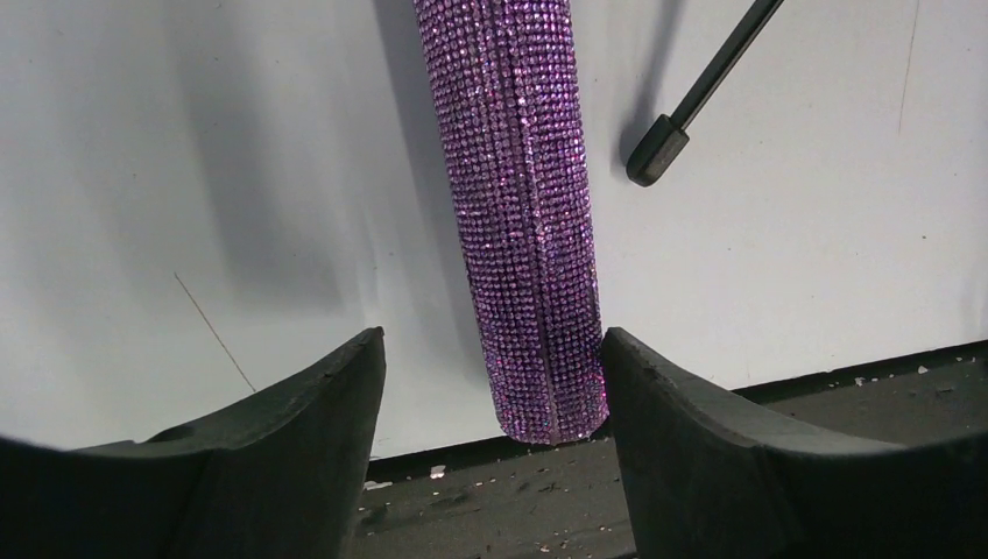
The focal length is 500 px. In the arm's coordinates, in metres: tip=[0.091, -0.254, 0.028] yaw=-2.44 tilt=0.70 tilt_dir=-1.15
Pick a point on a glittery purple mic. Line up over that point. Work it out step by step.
Glittery purple mic: at (495, 41)
Spot straight below the gripper: (492, 344)
Error right in the picture: about -0.003 m
Error up in the picture: about 0.081 m
Picture right, in the arm's axes = (cos(yaw), sin(yaw)) = (cos(-2.44), sin(-2.44)) = (-0.764, -0.645)
Picture up, in the arm's axes = (-sin(yaw), cos(yaw)) = (0.645, -0.764)
Move = error right * picture right + error up * picture up = -0.003 * (-0.764, -0.645) + 0.081 * (0.645, -0.764) = (0.055, -0.060) m
New position = tip + move = (0.091, -0.254) + (0.055, -0.060) = (0.146, -0.314) m
Distance to move = sqrt(0.055^2 + (-0.060)^2) = 0.081 m
Lined up before moving (within 0.02 m)? 0.081 >= 0.02, so no
